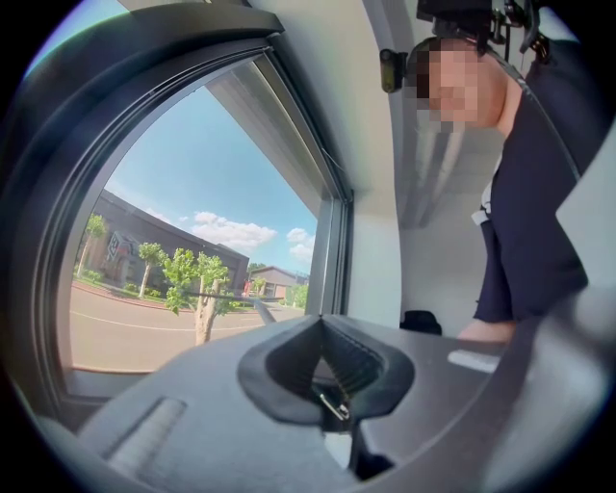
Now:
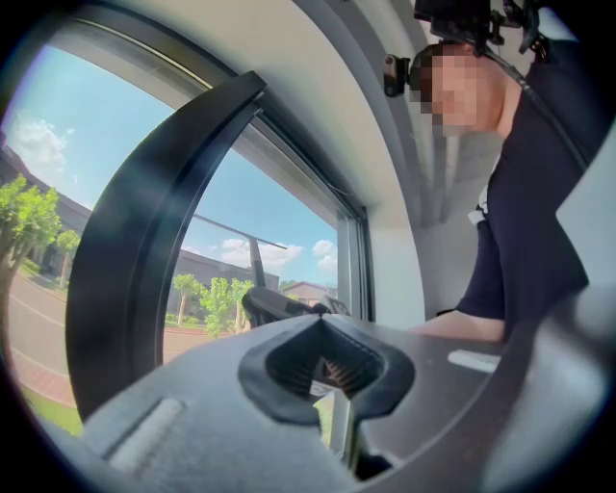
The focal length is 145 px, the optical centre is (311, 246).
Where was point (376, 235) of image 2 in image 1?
[361, 223]
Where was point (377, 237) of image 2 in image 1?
[361, 225]
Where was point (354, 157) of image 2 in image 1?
[354, 132]
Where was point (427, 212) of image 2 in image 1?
[411, 214]
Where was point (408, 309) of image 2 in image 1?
[385, 305]
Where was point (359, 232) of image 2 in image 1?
[343, 215]
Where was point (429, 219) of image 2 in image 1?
[410, 221]
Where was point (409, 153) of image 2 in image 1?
[408, 147]
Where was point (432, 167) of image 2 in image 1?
[427, 167]
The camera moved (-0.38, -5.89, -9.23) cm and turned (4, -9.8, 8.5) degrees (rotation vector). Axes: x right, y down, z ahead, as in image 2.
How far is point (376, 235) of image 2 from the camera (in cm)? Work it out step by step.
In image 1: (361, 223)
Lens distortion: small
With the camera's turn undone = (361, 223) rotated by (-4, 9.8, -8.5) degrees = (386, 222)
Disparity in y = 222 - 235 = -13 px
Pixels from centre = 222 - 246 = -24 px
Depth = (focal length * move down - pixels from centre * move ahead) / disparity = (145 * (-5.89) - (-24) * (-9.23)) / (-13) = (-854.05 - 221.52) / (-13) = -1075.57 / (-13) = 82.7 cm
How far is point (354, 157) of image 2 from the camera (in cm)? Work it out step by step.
In image 1: (354, 132)
Lens distortion: too large to triangulate
Depth ~ 60.9 cm
